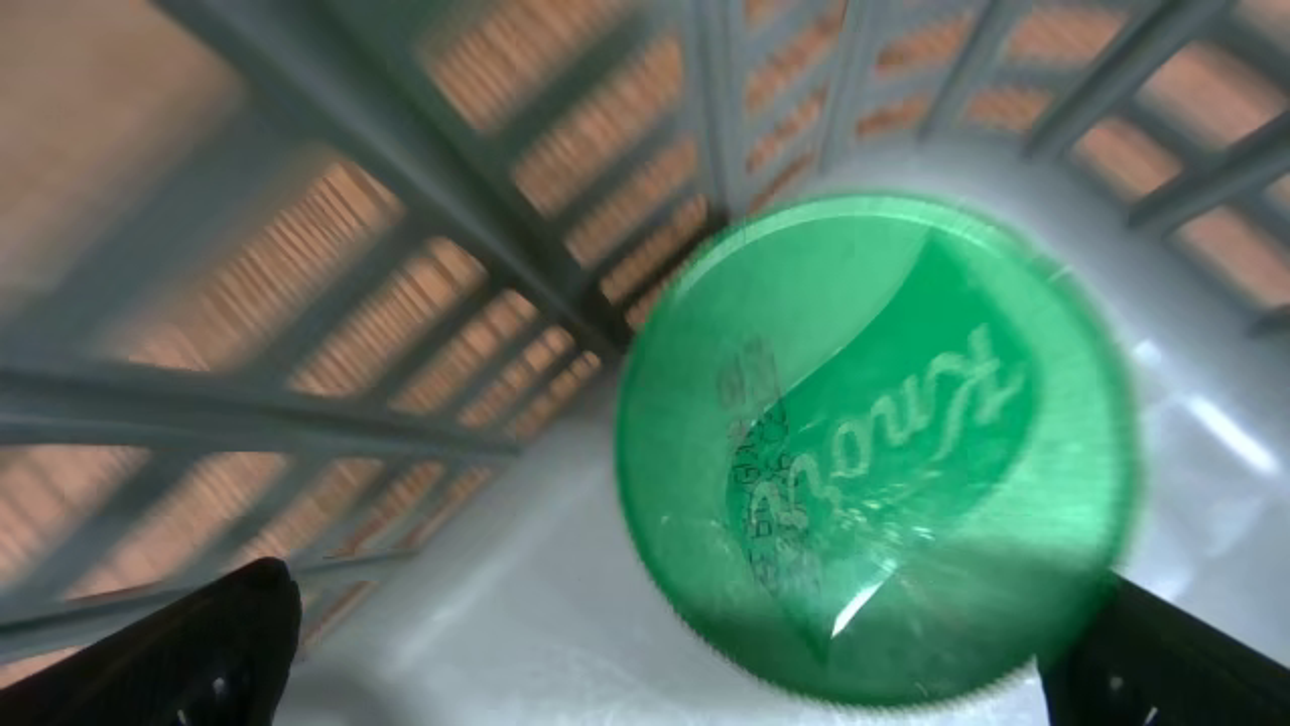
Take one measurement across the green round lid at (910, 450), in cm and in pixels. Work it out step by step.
Physical span ≈ 6.3 cm
Edges: (617, 450), (1137, 450)
Apparent span = 1137 − 617 = 520 px
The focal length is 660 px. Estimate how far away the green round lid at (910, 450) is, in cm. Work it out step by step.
Depth = focal length × physical span / apparent span = 660 × 6.3 / 520 = 8.0 cm
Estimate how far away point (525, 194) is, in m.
0.082
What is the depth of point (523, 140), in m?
0.074
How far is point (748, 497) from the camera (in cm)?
8.5
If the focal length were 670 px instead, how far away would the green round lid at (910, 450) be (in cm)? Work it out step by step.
Depth = focal length × physical span / apparent span = 670 × 6.3 / 520 = 8.1 cm
